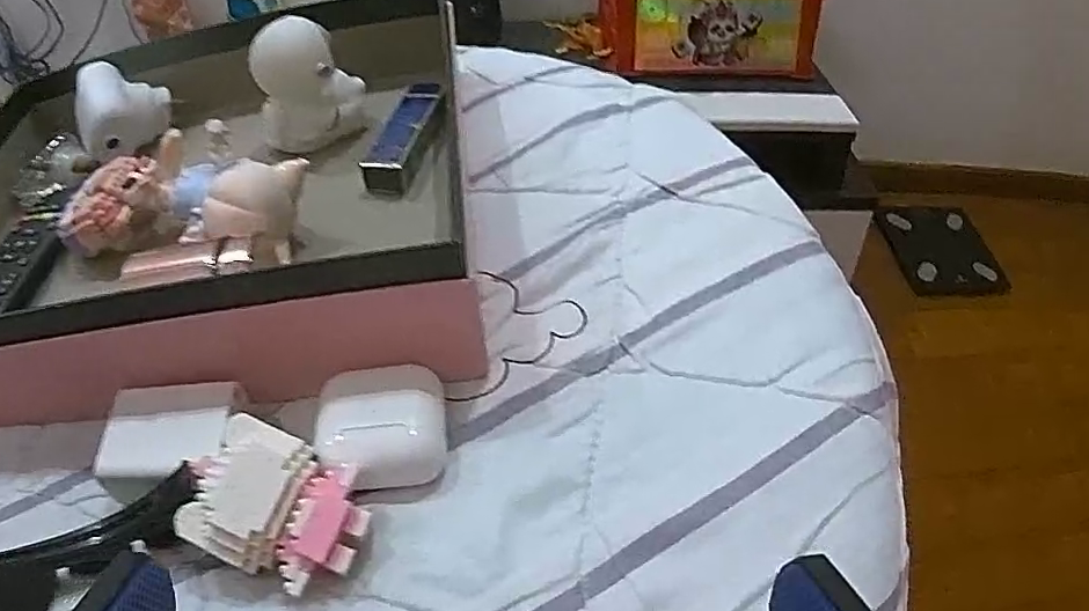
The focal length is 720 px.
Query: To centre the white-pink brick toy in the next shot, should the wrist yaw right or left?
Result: left
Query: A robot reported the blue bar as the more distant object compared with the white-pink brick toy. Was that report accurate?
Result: yes
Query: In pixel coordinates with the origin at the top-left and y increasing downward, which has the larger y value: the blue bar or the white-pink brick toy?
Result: the white-pink brick toy
